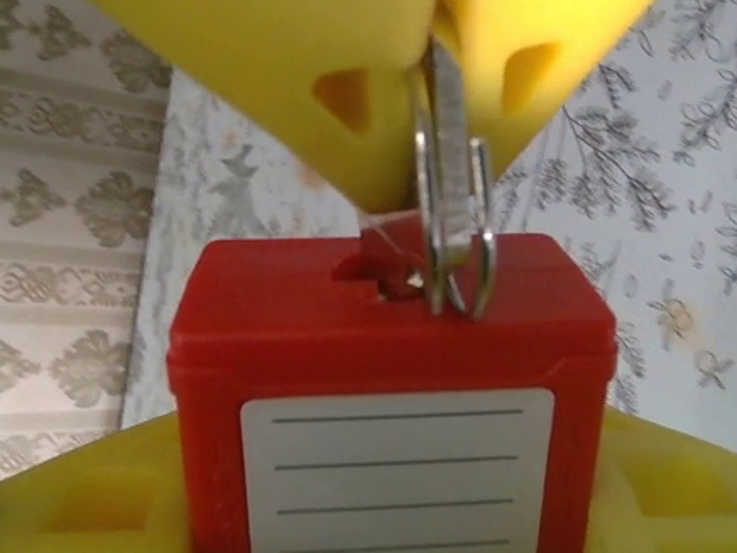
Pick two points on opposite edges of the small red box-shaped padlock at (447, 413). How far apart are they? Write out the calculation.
Real size ≈ 3.7 cm
Endpoints: (178, 413), (602, 413)
Size in pixels = 602 - 178 = 424 px
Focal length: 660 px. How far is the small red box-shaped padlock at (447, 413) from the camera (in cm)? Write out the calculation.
Depth = focal length · real size / size in pixels = 660 · 3.7 / 424 = 5.8 cm
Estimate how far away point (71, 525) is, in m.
0.07
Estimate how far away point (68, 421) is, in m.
0.57
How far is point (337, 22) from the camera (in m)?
0.04
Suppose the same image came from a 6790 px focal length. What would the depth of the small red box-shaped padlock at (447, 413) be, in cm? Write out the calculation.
Depth = focal length · real size / size in pixels = 6790 · 3.7 / 424 = 59.3 cm
